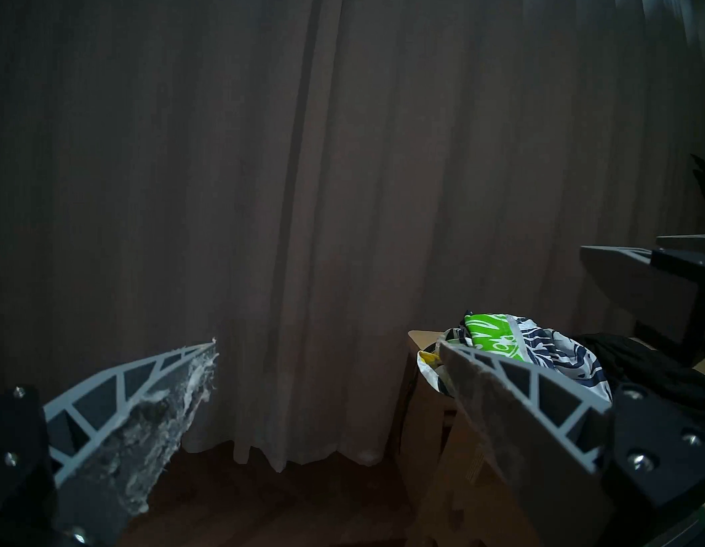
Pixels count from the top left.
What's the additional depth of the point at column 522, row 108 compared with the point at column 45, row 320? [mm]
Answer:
191 mm farther.
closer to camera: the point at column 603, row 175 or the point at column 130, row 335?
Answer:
That's the point at column 130, row 335.
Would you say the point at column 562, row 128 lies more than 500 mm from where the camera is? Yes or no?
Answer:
yes
